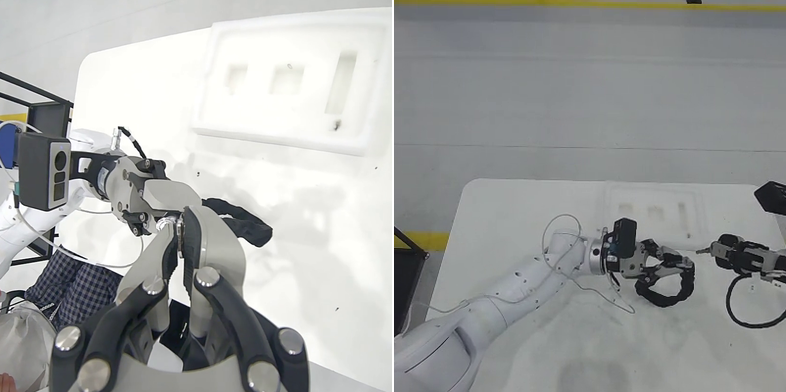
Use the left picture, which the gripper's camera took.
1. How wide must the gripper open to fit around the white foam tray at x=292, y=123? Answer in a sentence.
The white foam tray at x=292, y=123 is approximately 11.6 inches in width.
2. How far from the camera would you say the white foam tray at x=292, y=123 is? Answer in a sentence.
The depth of the white foam tray at x=292, y=123 is 14.3 inches.
